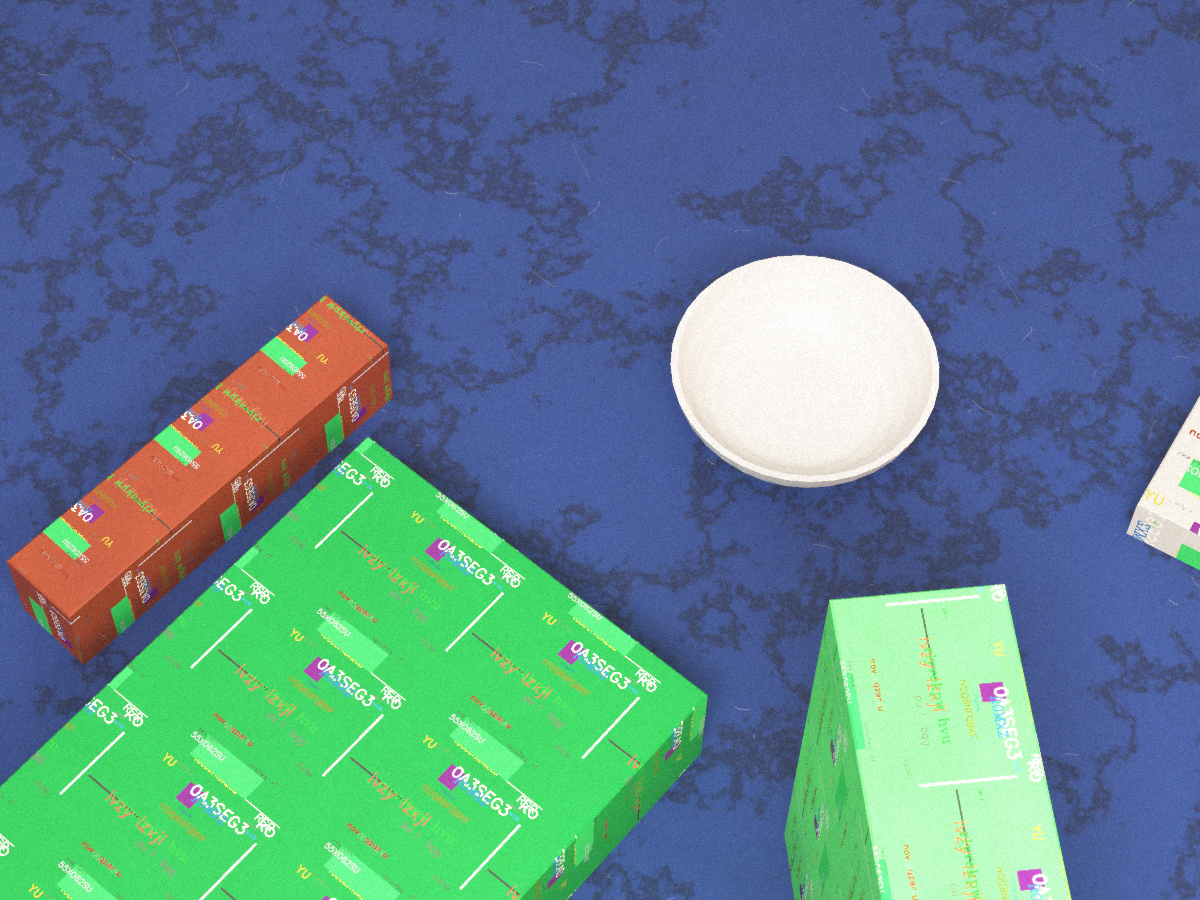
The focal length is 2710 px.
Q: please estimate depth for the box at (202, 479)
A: approximately 1.13 m
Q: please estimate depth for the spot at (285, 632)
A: approximately 1.08 m
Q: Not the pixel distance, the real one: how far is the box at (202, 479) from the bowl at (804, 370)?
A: approximately 0.27 m
